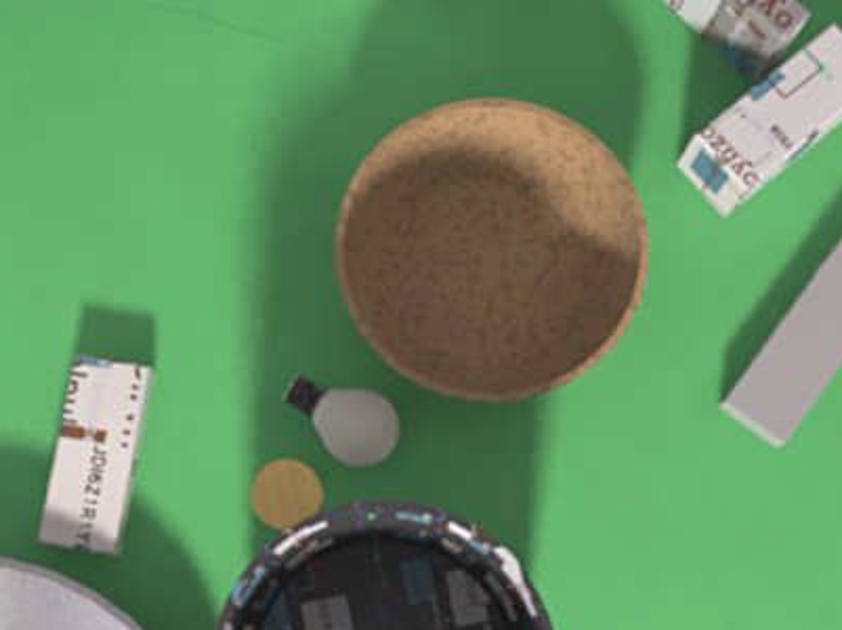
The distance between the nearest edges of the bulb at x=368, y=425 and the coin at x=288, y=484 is 0.4 inches.
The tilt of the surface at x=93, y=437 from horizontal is 0°.
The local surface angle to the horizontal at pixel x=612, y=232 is 64°.
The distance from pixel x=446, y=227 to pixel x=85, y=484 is 6.1 inches.
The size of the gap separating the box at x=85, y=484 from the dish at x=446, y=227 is 2.9 inches.
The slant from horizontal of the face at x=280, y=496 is 0°.
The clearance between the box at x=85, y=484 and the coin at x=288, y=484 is 1.6 inches.
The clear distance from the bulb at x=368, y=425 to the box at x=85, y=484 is 1.9 inches.
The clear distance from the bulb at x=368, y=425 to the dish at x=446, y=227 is 0.5 inches.
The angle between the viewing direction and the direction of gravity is 13°.
